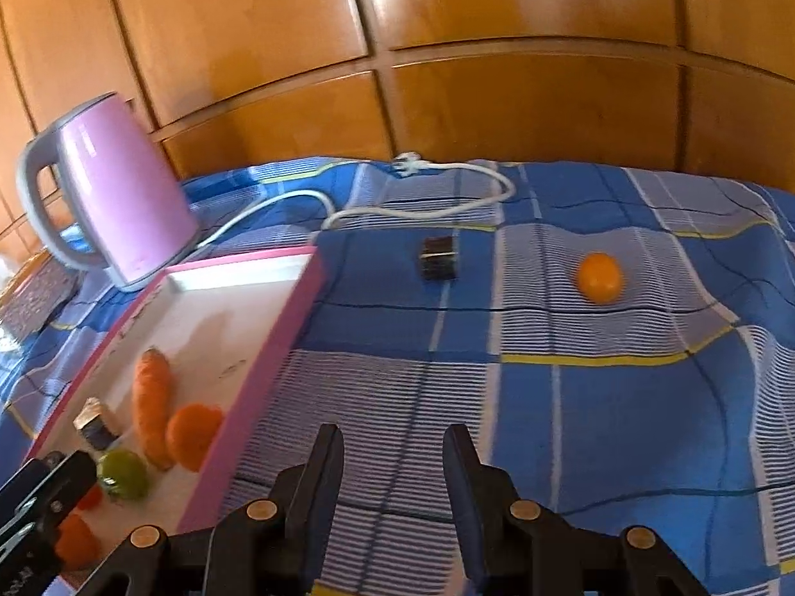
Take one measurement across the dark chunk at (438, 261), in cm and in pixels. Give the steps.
True size ≈ 3.4 cm
Edge pixels: (435, 237), (441, 281)
Size in pixels = √((441 - 435)² + (281 - 237)²) = 44 px
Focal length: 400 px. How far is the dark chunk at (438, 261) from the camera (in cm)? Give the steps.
Depth = focal length × true size / size in pixels = 400 × 3.4 / 44 = 30.9 cm
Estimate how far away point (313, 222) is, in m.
0.413
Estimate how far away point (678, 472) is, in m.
0.141
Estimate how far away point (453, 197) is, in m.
0.379
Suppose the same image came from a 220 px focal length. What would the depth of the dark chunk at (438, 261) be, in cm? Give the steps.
Depth = focal length × true size / size in pixels = 220 × 3.4 / 44 = 17.0 cm
